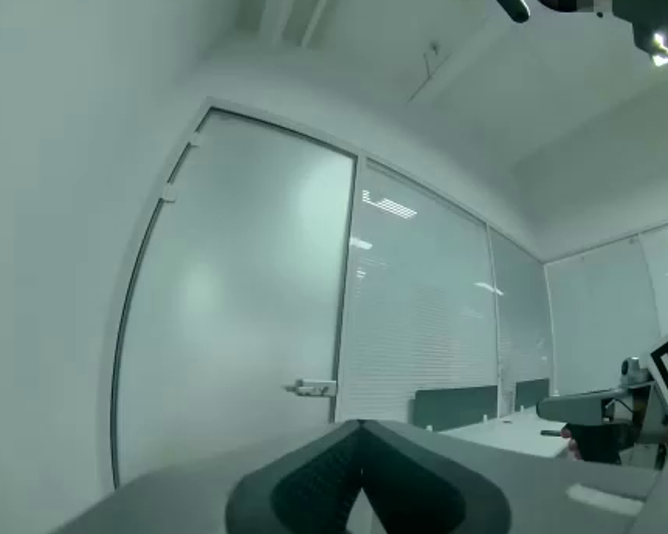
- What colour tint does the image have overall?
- A slight green tint
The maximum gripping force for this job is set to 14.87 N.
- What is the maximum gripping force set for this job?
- 14.87 N
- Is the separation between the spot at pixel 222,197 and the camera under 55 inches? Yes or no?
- Yes
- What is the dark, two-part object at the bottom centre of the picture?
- The gripper's fingers
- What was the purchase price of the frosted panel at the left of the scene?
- The photo cannot show that.
